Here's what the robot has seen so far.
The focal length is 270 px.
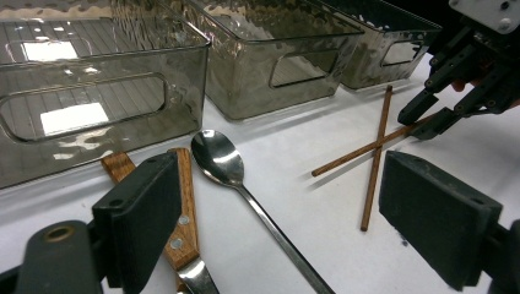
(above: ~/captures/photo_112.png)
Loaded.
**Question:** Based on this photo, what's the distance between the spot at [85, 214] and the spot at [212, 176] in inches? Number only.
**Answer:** 3.1

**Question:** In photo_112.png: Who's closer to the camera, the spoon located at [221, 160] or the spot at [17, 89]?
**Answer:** spot at [17, 89]

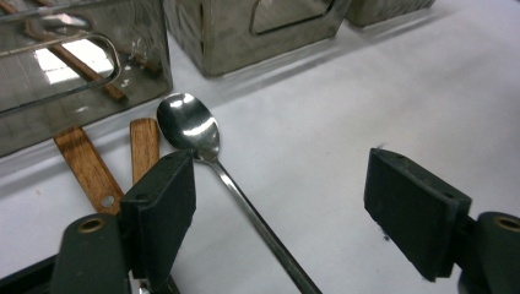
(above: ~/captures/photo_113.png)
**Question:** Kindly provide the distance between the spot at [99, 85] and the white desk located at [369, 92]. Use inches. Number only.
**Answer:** 8.1

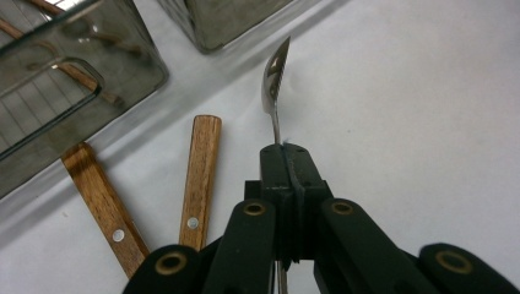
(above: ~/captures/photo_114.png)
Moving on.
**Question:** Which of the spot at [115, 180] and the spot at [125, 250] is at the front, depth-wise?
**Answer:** spot at [125, 250]

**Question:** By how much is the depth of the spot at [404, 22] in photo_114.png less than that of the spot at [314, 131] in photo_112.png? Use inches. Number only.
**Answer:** 2.6

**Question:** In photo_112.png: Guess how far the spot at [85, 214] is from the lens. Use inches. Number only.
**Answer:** 6.1

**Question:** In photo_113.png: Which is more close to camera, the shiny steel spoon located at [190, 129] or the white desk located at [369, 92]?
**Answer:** shiny steel spoon

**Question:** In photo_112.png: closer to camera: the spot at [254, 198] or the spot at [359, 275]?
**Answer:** spot at [359, 275]

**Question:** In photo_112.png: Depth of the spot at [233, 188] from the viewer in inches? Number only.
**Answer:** 7.5

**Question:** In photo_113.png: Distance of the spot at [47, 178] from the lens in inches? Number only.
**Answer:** 5.9

